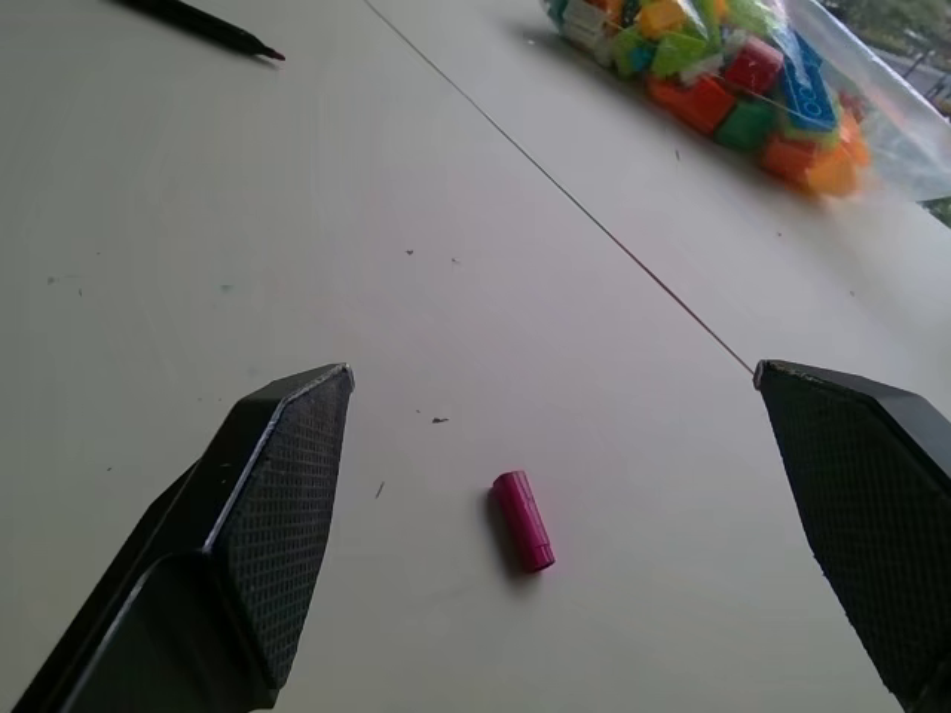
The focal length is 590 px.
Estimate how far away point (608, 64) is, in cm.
53.2
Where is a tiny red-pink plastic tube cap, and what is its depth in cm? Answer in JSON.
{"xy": [513, 496], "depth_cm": 19.3}
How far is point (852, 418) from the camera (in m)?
0.076
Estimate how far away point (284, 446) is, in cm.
7.3
